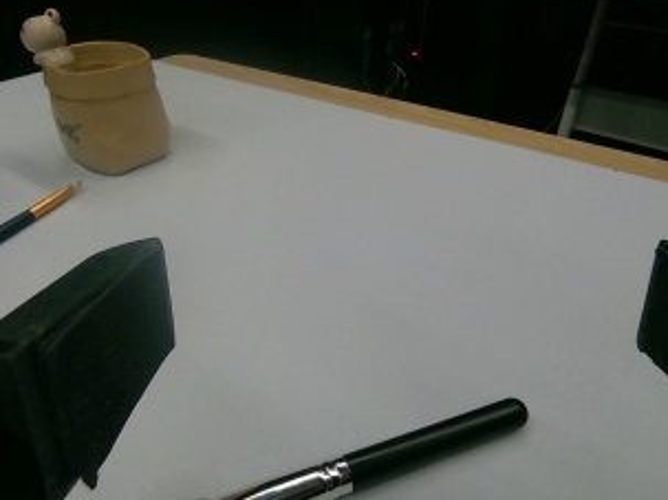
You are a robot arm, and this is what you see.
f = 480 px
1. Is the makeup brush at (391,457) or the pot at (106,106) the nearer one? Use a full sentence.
Between the makeup brush at (391,457) and the pot at (106,106), the one closer to the camera is the makeup brush.
